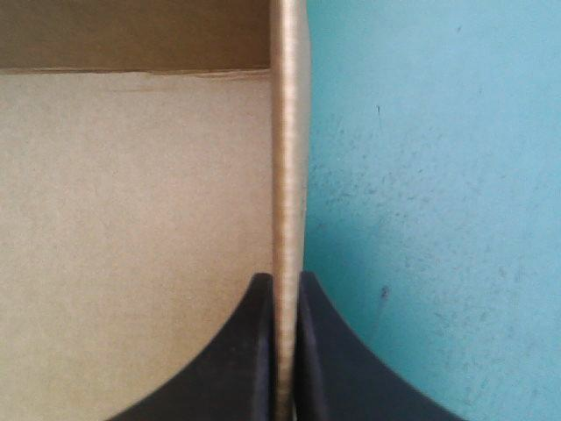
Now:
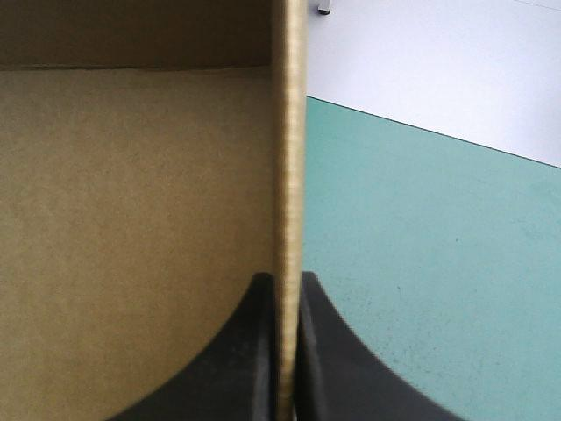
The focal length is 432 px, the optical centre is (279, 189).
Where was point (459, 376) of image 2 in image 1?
[449, 198]
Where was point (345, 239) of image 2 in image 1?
[312, 63]
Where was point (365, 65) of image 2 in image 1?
out of view
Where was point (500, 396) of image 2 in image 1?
[502, 215]
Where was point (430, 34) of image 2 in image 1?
out of view
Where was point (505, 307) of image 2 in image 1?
[517, 107]
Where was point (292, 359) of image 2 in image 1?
moved
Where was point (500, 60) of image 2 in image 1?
out of view
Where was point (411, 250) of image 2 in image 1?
[394, 59]
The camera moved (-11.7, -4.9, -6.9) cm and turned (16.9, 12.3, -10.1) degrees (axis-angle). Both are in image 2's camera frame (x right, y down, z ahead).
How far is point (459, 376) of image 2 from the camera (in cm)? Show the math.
Match in image 1: (449, 198)
Lens distortion: small
With the camera's turn undone = (449, 198) rotated by (-16.9, -12.3, 10.1) degrees = (340, 348)
Disparity in x = 340 − 459 = -119 px
Pixels from centre = 340 − 279 = 61 px
Depth = (focal length × move right − pixels from centre × move ahead) / disparity = (432 × (-11.7) − 61 × (-6.9)) / (-119) = (-5054.4 − (-420.9)) / (-119) = -4633.5 / (-119) = 38.9 cm
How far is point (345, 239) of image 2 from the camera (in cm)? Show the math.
Match in image 1: (312, 63)
Lens distortion: small
With the camera's turn undone = (312, 63) rotated by (-16.9, -12.3, 10.1) degrees = (229, 193)
Disparity in x = 229 − 345 = -116 px
Pixels from centre = 229 − 279 = -50 px
Depth = (focal length × move right − pixels from centre × move ahead) / disparity = (432 × (-11.7) − (-50) × (-6.9)) / (-116) = (-5054.4 − 345) / (-116) = -5399.4 / (-116) = 46.5 cm
